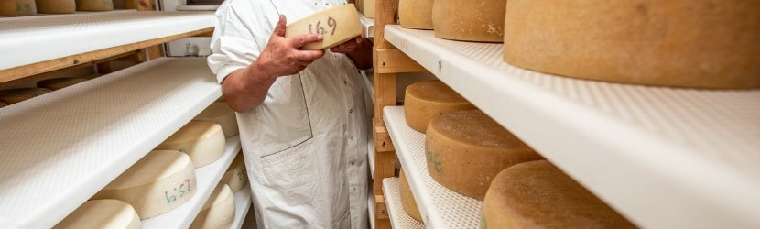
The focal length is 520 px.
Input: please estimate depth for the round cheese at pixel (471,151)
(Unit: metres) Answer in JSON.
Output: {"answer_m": 1.122}
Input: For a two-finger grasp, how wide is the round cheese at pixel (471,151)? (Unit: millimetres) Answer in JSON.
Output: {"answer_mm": 260}
